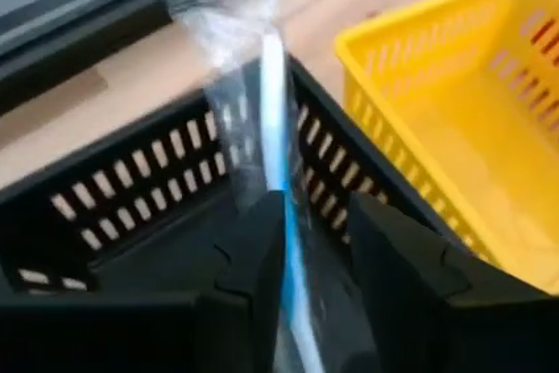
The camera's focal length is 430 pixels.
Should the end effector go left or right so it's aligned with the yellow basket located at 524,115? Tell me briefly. Pretty sure it's right.
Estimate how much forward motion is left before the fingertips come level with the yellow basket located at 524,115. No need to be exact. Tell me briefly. Approximately 107 mm.
